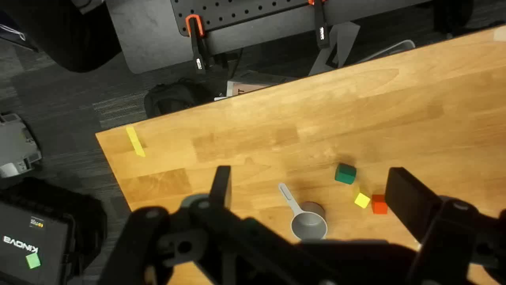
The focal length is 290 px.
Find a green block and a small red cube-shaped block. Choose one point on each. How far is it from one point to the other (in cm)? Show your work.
Green block: at (345, 171), depth ~ 64.1 cm
Small red cube-shaped block: at (378, 207), depth ~ 65.2 cm
Difference across the image ~ 11.3 cm
Depth difference = 65.2 - 64.1 = 1.1 cm
Straight-line distance = sqrt(difference across the image**2 + depth difference**2) = sqrt(11.3**2 + 1.1**2) = 11.4 cm
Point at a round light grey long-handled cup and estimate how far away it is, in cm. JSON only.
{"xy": [308, 221], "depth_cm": 73.9}
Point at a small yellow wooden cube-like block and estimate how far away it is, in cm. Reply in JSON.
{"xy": [362, 200], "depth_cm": 65.3}
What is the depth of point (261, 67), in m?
1.353
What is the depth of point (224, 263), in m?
0.097
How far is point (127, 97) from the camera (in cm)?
159.0
